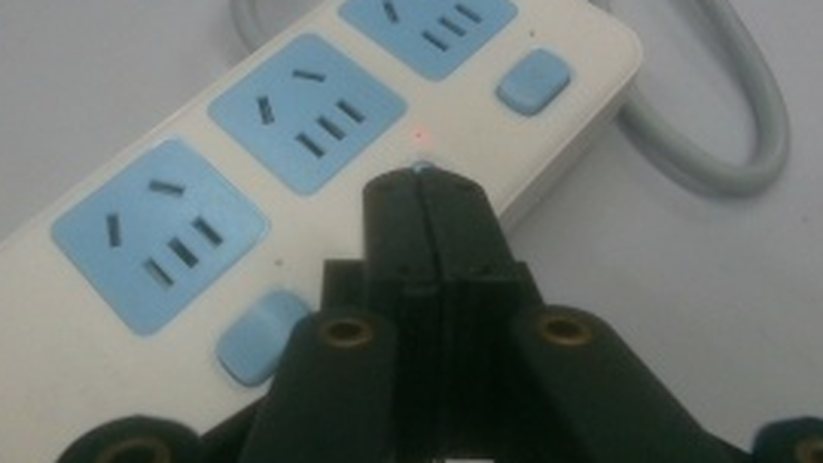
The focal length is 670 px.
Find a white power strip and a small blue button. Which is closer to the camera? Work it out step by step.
White power strip: at (455, 65), depth ≈ 15.8 cm
Small blue button: at (254, 339), depth ≈ 12.4 cm
Compare the depths: 12.4 < 15.8
Closer: small blue button
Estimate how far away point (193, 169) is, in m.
0.143
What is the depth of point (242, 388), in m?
0.121
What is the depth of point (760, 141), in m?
0.179
